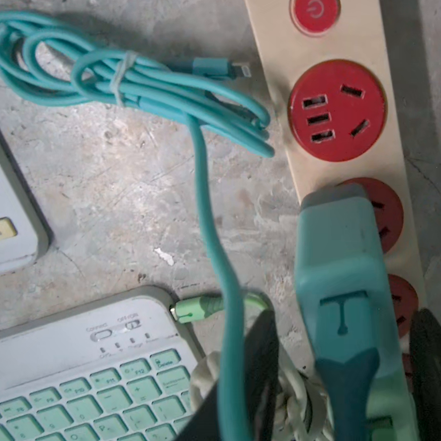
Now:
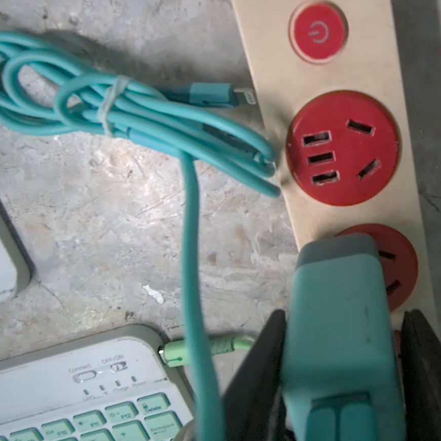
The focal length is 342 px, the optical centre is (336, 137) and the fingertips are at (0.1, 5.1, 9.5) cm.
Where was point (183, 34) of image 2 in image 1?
[191, 15]
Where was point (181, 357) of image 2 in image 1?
[191, 313]
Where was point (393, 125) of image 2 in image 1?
[380, 89]
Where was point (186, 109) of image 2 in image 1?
[191, 79]
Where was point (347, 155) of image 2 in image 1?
[341, 115]
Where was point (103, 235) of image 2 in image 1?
[117, 202]
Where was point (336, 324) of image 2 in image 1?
[334, 246]
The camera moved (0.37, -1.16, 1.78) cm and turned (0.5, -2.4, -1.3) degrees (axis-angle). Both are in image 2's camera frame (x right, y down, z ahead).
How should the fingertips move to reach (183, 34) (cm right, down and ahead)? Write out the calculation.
Match in image 1: (191, 15)
Lens distortion: small
Corrected for the turn = (191, 15) rotated by (-0.5, 2.4, 1.3) degrees = (211, 17)
Shift in x = 211 - 183 = 28 px
Pixels from centre = 211 - 336 = -125 px
Depth = (focal length * move right - pixels from centre * move ahead) / shift = (342 * 0.37 - (-125) * 1.78) / 28 = (126.54 - (-222.5)) / 28 = 349.04 / 28 = 12.5 cm
Right of the camera ≈ -5.6 cm
Down from the camera ≈ -3.5 cm
Offset = (right, down, depth) - fingertips = (-5.6, -3.5, 12.5) - (0.1, 5.1, 9.5) = (-5.7, -8.6, 3.0) cm
Would the fingertips close on that exact spot? no
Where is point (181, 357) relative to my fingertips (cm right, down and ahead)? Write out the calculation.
Match in image 1: (191, 313)
Lens distortion: small
Corrected for the turn = (191, 313) rotated by (-0.5, 2.4, 1.3) degrees = (203, 311)
Shift in y = 311 - 357 = -46 px
Pixels from centre = 311 - 137 = 174 px
Depth = (focal length * move down - pixels from centre * move ahead) / shift = (342 * (-1.16) - 174 * 1.78) / (-46) = (-396.72 - 309.72) / (-46) = -706.44 / (-46) = 15.4 cm
Right of the camera ≈ -7.0 cm
Down from the camera ≈ 9.3 cm
Offset = (right, down, depth) - fingertips = (-7.0, 9.3, 15.4) - (0.1, 5.1, 9.5) = (-7.1, 4.2, 5.9) cm
Would the fingertips close on that exact spot? no
